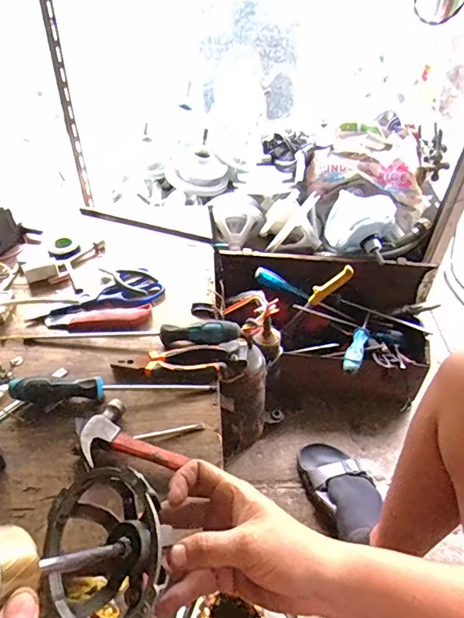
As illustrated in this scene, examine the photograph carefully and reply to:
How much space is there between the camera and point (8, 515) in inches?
18.99

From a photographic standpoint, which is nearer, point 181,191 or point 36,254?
point 36,254

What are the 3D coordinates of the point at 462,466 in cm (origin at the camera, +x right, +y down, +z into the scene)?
(23.2, 15.8, 45.6)

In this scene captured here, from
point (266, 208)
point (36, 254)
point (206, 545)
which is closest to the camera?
point (206, 545)

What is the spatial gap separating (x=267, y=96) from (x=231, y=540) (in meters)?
1.117

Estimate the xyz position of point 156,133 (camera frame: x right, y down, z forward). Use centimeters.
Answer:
(-17.3, -40.4, 104.6)

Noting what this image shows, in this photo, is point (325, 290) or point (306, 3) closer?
point (325, 290)

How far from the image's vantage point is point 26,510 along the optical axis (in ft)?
1.599

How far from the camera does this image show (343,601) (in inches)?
11.79

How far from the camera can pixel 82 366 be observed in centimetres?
62.7

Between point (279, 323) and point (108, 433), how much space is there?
531 mm

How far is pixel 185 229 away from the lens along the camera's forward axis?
3.189 feet

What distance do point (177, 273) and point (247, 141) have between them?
0.450 metres

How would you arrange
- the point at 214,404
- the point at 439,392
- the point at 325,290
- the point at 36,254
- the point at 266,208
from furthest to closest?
the point at 266,208 > the point at 325,290 > the point at 36,254 > the point at 214,404 > the point at 439,392

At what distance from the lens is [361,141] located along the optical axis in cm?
98.0

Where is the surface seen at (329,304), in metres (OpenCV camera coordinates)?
(0.211, -0.010, 0.983)

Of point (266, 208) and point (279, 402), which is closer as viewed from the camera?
point (279, 402)

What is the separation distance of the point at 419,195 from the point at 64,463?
0.827m

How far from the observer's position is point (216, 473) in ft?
1.136

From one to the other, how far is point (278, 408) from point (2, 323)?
526 mm

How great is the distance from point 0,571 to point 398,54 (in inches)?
45.62

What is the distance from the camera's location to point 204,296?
732 millimetres

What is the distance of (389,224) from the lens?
0.926 meters
